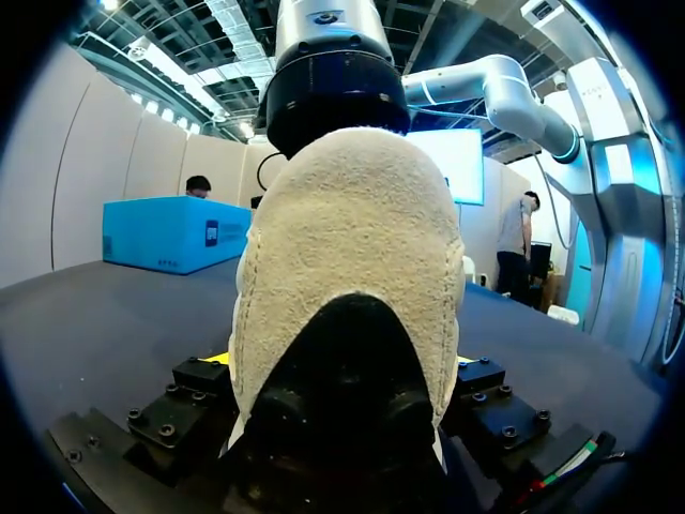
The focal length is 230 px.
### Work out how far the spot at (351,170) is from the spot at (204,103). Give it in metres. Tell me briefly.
Straight line: 6.50 m.

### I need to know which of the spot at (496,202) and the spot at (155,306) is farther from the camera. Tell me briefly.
That would be the spot at (496,202).

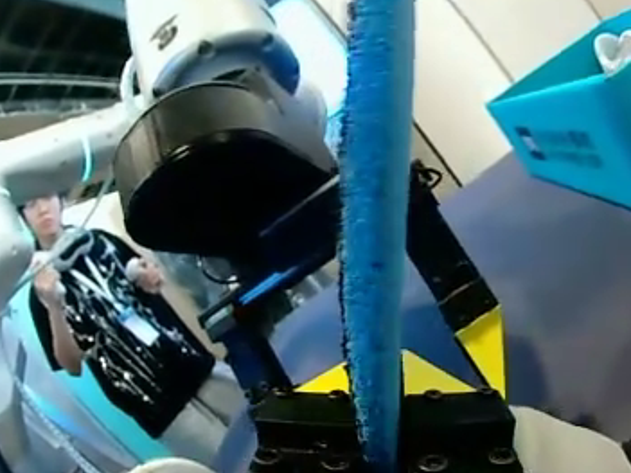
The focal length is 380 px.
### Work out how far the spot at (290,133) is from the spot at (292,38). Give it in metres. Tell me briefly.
Straight line: 1.76 m.

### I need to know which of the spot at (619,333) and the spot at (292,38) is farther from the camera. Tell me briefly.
That would be the spot at (292,38).

